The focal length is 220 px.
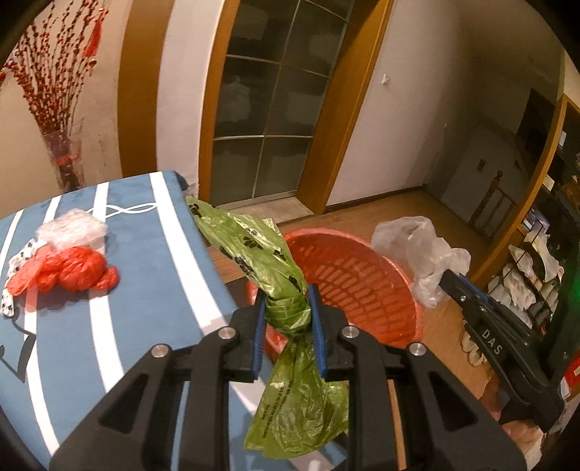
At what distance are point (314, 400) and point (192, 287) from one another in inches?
8.13

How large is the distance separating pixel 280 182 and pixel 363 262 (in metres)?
1.45

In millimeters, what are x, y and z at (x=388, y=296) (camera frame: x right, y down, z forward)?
(192, 115, 390)

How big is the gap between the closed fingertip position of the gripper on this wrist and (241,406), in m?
0.14

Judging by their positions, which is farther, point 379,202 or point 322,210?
point 379,202

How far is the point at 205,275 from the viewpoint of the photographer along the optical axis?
0.884 feet

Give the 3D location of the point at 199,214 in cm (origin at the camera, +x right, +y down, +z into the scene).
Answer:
(-5.8, -1.4, 13.6)

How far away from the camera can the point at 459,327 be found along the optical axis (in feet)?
4.01

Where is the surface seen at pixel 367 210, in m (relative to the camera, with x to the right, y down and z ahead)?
(0.809, -0.272, 2.168)

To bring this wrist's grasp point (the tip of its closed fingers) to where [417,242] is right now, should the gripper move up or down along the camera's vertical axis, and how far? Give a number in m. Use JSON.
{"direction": "up", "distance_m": 0.030}

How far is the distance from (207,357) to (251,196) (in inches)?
66.17

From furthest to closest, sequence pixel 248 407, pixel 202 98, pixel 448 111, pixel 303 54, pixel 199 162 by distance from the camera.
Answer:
pixel 448 111 → pixel 303 54 → pixel 199 162 → pixel 202 98 → pixel 248 407

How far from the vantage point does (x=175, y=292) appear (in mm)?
238

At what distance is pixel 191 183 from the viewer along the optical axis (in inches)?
38.60

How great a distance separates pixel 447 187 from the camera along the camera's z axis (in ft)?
11.49

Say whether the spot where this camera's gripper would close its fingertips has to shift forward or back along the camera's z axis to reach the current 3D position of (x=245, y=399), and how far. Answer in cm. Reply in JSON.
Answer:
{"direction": "forward", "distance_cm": 3.8}

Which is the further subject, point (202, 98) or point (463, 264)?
point (202, 98)

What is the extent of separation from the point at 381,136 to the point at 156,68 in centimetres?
176.3

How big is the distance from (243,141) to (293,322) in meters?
1.42

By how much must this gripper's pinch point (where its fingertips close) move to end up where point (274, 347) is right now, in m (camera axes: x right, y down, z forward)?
(-0.015, 0.090, 0.099)

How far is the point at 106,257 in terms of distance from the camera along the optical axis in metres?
0.24

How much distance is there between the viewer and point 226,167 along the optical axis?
138.2cm

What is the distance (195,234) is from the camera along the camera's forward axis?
1.052 ft

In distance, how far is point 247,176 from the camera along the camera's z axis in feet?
5.04

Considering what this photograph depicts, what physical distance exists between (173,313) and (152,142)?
801 millimetres

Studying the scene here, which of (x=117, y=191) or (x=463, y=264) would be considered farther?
(x=117, y=191)

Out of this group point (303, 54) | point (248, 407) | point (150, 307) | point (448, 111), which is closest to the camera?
point (248, 407)
